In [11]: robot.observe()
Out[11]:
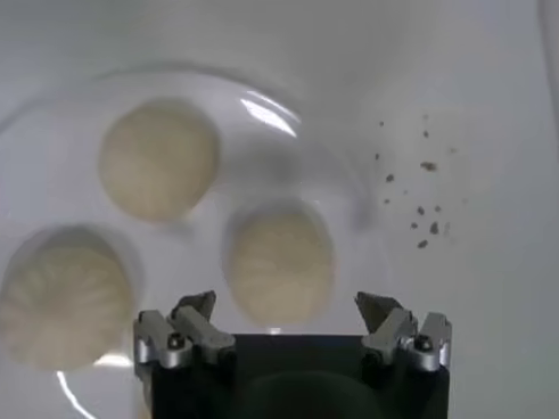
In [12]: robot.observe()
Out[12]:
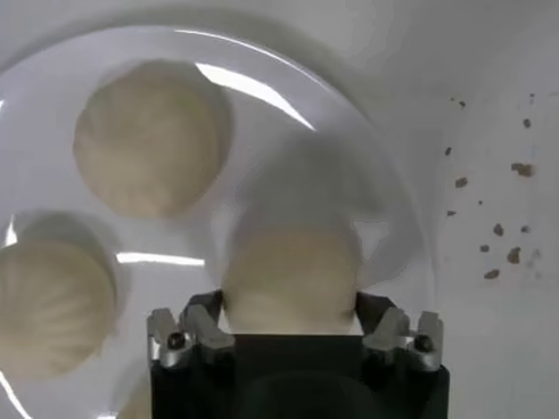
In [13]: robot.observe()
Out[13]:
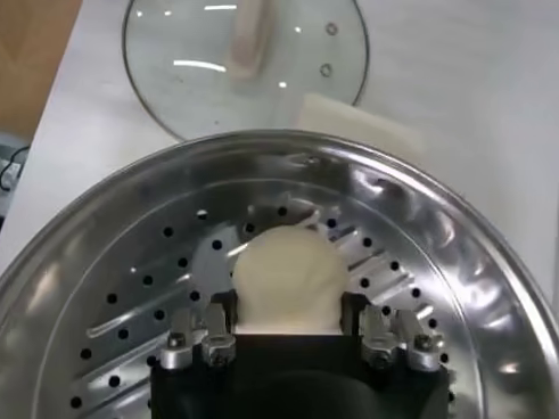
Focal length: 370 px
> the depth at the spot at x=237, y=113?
16.4 inches
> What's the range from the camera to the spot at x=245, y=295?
8.7 inches
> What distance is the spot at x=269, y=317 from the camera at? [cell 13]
8.4 inches
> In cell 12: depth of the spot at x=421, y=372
5.8 inches
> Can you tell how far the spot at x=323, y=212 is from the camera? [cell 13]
10.4 inches
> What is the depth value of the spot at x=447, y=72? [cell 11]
12.8 inches
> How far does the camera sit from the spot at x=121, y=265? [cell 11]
10.5 inches
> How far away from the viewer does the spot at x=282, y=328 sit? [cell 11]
11.3 inches
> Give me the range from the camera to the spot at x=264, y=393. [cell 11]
5.1 inches
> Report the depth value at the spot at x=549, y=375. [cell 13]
7.3 inches
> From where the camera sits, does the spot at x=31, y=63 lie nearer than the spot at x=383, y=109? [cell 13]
no
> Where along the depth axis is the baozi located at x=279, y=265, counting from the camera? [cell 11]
11.4 inches
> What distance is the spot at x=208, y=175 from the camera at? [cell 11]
11.1 inches
